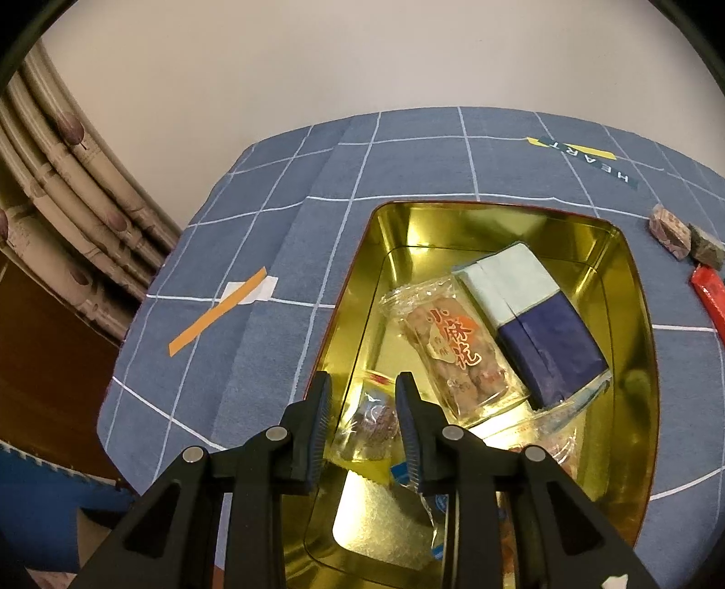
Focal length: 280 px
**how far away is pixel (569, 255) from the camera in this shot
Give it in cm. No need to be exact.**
Approximately 16 cm.

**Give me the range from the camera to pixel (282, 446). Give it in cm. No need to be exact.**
Approximately 7 cm.

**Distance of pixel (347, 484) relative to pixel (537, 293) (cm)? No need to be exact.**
Approximately 16 cm.

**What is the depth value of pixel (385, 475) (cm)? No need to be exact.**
Approximately 12 cm.

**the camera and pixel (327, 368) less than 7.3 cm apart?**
Nope.

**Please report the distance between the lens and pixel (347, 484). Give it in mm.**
Approximately 136 mm.

